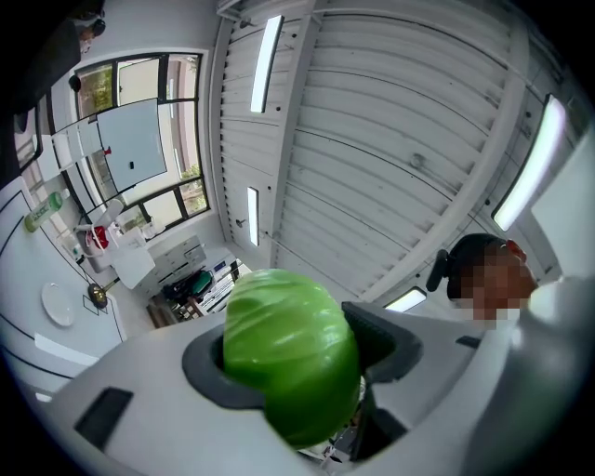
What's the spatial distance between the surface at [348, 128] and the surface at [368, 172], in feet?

The estimated distance from the surface at [368, 172] to the surface at [348, 128] is 1.6 ft.

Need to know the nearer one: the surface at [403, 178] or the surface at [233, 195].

Between the surface at [403, 178] and the surface at [233, 195], the one closer to the camera is the surface at [403, 178].

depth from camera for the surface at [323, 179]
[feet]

The camera sees the surface at [323, 179] at a depth of 5.2 ft.

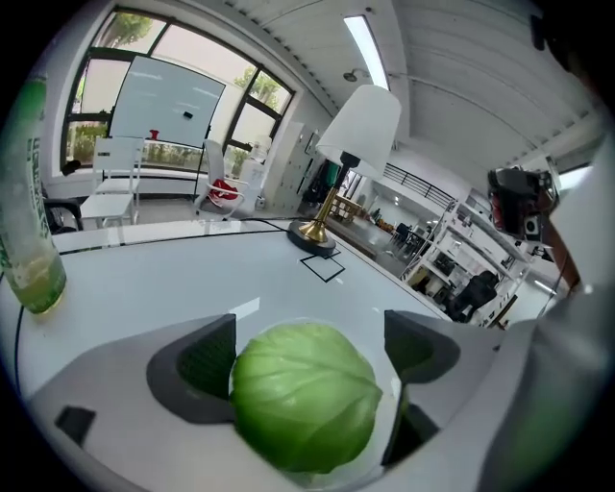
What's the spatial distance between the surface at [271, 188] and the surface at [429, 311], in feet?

The estimated distance from the surface at [429, 311] to the surface at [271, 188] is 9.6 ft.

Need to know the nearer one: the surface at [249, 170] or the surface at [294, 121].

Between the surface at [249, 170] and the surface at [294, 121], the one closer to the camera is the surface at [249, 170].

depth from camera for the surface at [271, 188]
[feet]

The camera sees the surface at [271, 188] at a depth of 8.9 ft.

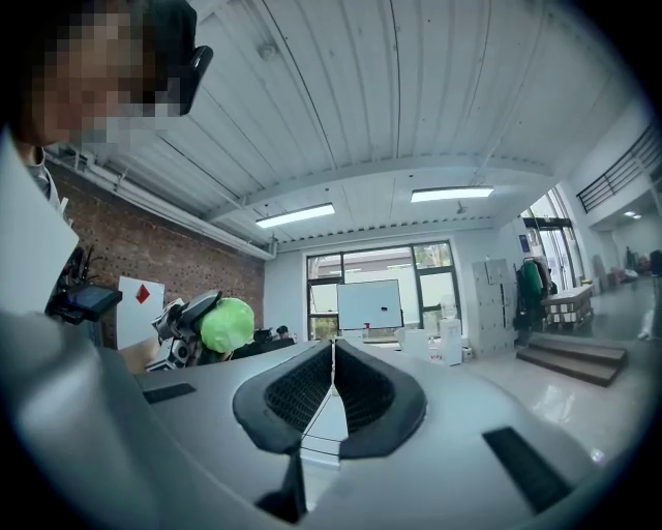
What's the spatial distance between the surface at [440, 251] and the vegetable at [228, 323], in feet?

The estimated distance from the vegetable at [228, 323] to the surface at [440, 251] is 13.3 ft.

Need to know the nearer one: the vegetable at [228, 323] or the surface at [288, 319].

Between the vegetable at [228, 323] and the surface at [288, 319], the one closer to the camera is the vegetable at [228, 323].

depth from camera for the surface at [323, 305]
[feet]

The camera sees the surface at [323, 305] at a depth of 12.1 ft.

